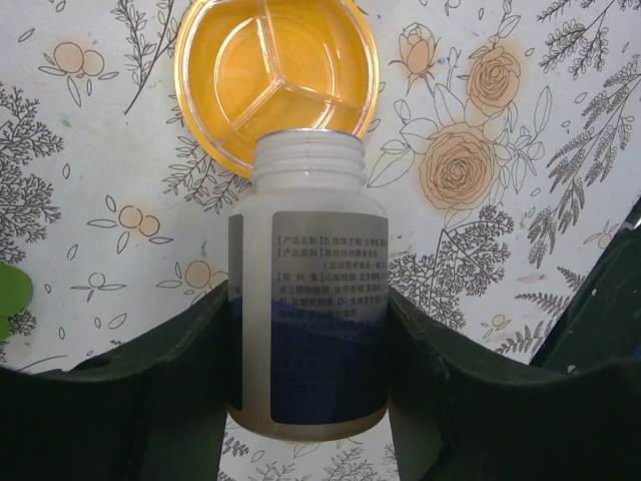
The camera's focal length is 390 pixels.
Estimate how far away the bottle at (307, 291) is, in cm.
10.4
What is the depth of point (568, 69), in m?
0.179
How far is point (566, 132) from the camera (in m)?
0.189
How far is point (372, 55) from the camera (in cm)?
14.4
